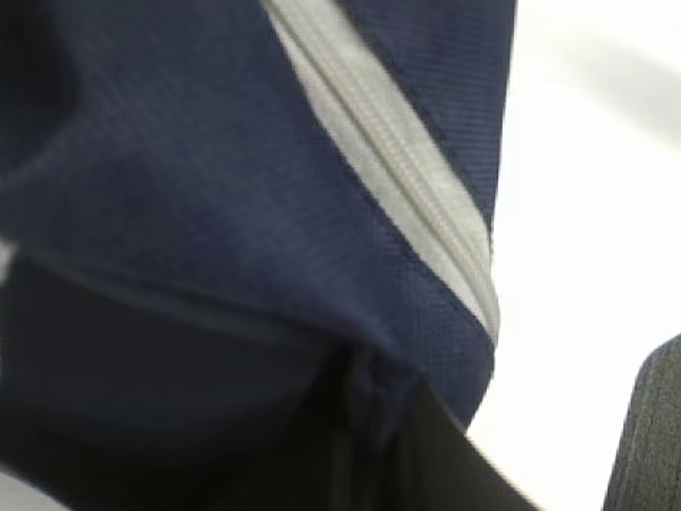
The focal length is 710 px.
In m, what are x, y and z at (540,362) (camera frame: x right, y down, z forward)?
(0.090, 0.048, 0.316)

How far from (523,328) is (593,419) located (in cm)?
4.8

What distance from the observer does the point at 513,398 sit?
12.04 inches

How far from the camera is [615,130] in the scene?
14.81 inches

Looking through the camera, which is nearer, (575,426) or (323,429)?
(323,429)

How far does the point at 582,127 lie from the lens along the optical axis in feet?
1.223

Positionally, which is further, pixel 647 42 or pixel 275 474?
pixel 647 42

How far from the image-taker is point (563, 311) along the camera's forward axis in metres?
0.329

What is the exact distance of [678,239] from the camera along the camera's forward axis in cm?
35.5

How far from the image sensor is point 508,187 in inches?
13.76

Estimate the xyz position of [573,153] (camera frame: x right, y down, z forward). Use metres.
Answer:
(0.121, -0.053, 0.365)

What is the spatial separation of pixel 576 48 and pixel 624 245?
0.121 m

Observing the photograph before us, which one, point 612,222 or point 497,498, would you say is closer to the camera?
point 497,498

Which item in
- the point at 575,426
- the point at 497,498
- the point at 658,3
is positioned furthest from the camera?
the point at 658,3

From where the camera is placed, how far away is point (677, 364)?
1094 millimetres

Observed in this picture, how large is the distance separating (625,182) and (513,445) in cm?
15.5

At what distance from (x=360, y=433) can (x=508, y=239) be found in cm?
25.2

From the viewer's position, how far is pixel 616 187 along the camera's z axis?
362 mm

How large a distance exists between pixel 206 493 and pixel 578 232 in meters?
0.264

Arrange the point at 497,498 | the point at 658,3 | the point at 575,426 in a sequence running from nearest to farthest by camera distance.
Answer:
1. the point at 497,498
2. the point at 575,426
3. the point at 658,3

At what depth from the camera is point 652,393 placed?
3.498 ft

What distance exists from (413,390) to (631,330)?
10.42 inches

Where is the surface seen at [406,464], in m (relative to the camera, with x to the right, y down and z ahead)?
(0.009, 0.027, 0.092)
